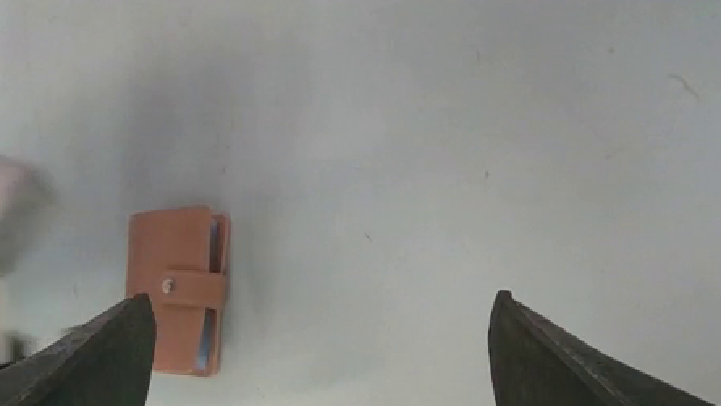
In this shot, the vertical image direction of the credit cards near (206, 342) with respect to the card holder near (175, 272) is down.
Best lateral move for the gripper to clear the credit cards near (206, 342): right.
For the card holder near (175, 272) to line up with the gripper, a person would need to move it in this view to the right.
